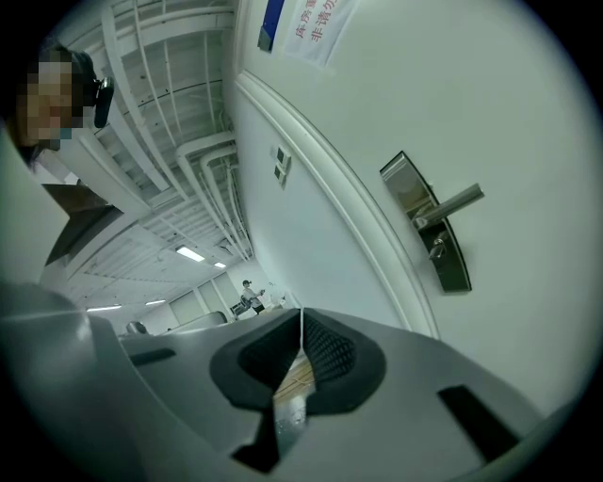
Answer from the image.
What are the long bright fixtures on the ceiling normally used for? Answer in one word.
Lighting
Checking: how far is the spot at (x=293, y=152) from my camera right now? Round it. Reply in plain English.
That's 50 cm.
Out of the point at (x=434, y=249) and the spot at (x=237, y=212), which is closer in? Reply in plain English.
The point at (x=434, y=249) is nearer.
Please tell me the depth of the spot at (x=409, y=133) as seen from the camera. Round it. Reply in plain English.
Depth: 18 cm.
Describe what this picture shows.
A fisheye view from a gripper shows a white door with a metal handle, a room with exposed ceiling pipes, a person close by on the left and another person in the background.
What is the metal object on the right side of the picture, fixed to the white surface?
A door handle
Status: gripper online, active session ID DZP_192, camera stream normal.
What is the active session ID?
The active session ID is DZP_192.
